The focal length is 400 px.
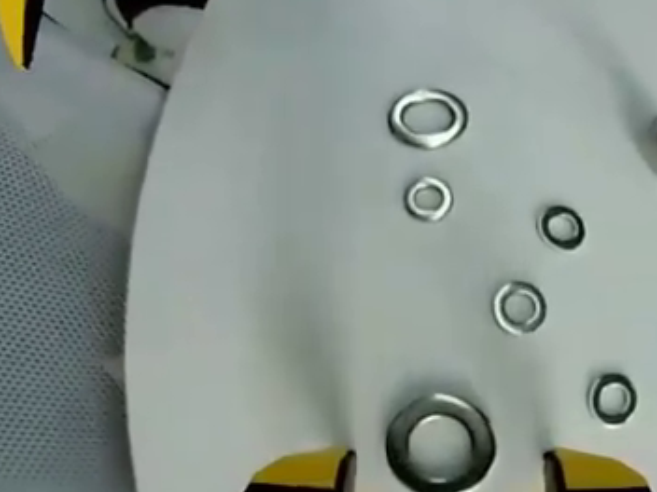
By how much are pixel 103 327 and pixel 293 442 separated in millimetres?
117

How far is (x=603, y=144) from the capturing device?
0.138m

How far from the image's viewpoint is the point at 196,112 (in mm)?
210

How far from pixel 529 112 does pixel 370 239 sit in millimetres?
92

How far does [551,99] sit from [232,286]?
163mm

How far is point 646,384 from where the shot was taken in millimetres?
97

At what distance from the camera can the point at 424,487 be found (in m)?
0.107

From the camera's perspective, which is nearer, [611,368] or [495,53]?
[611,368]

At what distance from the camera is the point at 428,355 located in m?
0.125

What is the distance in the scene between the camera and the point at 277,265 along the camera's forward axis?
0.155 metres

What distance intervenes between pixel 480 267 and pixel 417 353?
0.038 metres

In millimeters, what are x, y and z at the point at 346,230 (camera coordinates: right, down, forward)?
(7, -6, 152)

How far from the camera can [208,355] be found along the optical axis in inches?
5.83

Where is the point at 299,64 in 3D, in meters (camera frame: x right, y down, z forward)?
(-0.021, -0.100, 0.204)

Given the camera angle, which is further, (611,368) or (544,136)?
(544,136)

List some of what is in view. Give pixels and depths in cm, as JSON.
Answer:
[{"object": "large washer", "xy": [439, 448], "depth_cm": 11.2}]

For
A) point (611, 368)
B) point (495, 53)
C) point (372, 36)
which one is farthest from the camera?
point (372, 36)

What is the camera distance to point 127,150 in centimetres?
21.9
